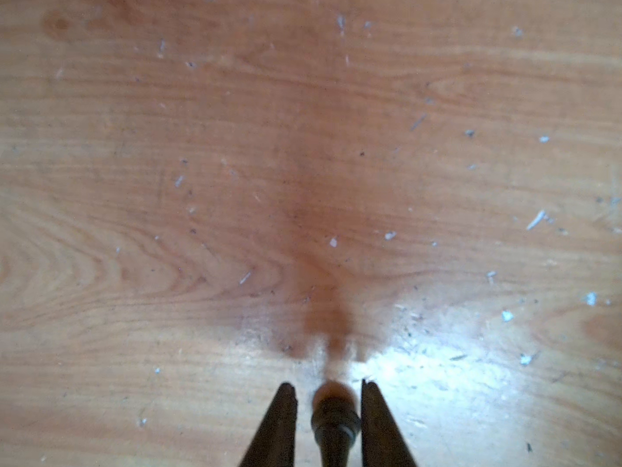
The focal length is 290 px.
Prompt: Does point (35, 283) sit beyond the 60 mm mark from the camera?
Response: yes

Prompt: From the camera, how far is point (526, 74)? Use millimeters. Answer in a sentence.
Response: Seen from the camera, point (526, 74) lies at a depth of 81 mm.

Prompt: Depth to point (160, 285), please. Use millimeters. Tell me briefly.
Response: The distance from the camera to point (160, 285) is 108 mm.

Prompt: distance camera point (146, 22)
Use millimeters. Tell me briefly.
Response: The scene depth at point (146, 22) is 88 mm.

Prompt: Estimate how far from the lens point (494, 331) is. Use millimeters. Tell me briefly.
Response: Point (494, 331) has a depth from the camera of 100 mm.

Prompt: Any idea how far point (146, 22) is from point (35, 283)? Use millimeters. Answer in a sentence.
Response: The segment joining point (146, 22) and point (35, 283) has a length of 95 mm.

